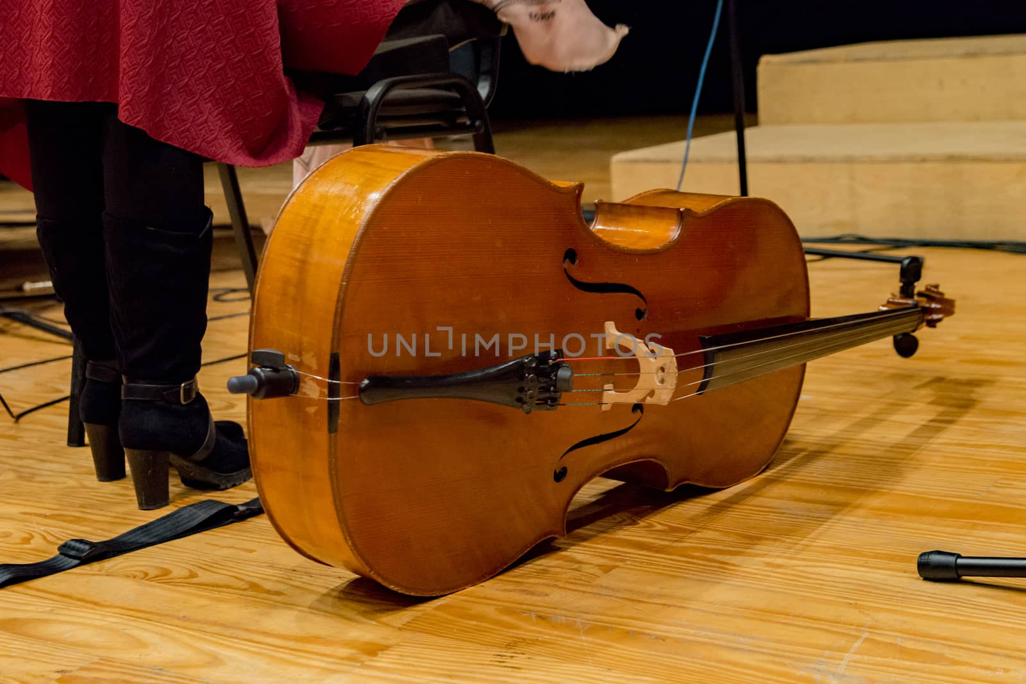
<question>Tell me how wide the cello is. Tell me briefly.</question>
<answer>roughly 41 centimetres</answer>
<question>What does the cello neck measure across? Tell me briefly.</question>
<answer>Somewhere near 5 centimetres.</answer>
<question>Camera-to-black suede boot near (167, 359) range? Tell me briefly.</question>
<answer>200 centimetres, roughly.</answer>
<question>Kindly provide the distance between the cello neck near (796, 343) and the chair leg near (239, 222). Tell me briefly.</question>
<answer>Roughly 92 centimetres in a straight line.</answer>
<question>Check whether the chair leg near (239, 222) measures more than 4.3 centimetres from side to side. Reply YES or NO.</question>
<answer>NO</answer>
